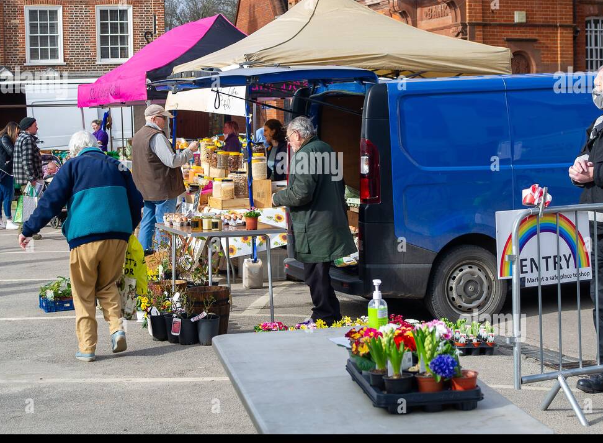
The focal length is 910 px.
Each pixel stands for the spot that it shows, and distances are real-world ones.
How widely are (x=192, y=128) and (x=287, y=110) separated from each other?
80.0 ft

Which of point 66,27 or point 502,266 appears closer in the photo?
point 502,266

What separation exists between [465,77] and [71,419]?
15.3ft

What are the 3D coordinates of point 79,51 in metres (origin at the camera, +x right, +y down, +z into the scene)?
(-8.42, -6.44, 34.39)

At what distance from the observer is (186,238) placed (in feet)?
37.6

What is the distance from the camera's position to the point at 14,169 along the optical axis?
1620 cm

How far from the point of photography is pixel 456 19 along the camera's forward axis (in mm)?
20199

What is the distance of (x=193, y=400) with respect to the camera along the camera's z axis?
6404 millimetres

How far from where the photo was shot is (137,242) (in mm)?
8011

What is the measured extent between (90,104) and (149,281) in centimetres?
958

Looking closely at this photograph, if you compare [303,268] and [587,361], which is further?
[303,268]

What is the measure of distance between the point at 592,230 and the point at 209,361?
3.28 meters

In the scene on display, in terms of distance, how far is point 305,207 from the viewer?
8000 mm

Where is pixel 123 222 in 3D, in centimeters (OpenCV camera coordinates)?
(-147, 0, 753)

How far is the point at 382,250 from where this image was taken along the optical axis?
8.09m

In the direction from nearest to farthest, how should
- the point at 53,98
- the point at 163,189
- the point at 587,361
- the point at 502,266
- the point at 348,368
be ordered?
the point at 348,368 < the point at 502,266 < the point at 587,361 < the point at 163,189 < the point at 53,98

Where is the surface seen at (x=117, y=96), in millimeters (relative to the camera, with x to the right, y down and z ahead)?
(-3155, -2139, 15595)

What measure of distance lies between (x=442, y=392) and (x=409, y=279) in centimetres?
467

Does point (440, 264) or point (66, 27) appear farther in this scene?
point (66, 27)

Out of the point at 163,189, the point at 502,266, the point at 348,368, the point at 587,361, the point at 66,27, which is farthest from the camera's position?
the point at 66,27

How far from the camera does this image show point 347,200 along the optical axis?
9549 millimetres

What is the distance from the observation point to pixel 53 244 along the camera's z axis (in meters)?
15.7

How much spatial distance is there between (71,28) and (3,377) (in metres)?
29.1
